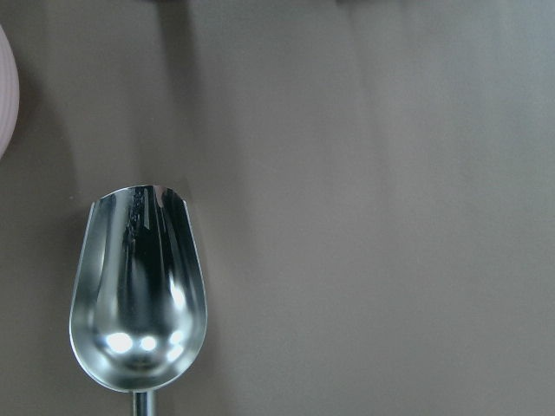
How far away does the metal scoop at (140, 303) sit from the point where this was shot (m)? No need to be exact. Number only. 0.29
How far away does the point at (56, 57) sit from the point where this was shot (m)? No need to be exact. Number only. 0.31
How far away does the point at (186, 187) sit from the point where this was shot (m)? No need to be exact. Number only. 0.32
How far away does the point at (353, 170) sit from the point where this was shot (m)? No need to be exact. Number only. 0.33
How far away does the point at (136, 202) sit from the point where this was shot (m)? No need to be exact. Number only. 0.30
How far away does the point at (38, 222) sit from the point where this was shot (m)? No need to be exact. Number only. 0.32
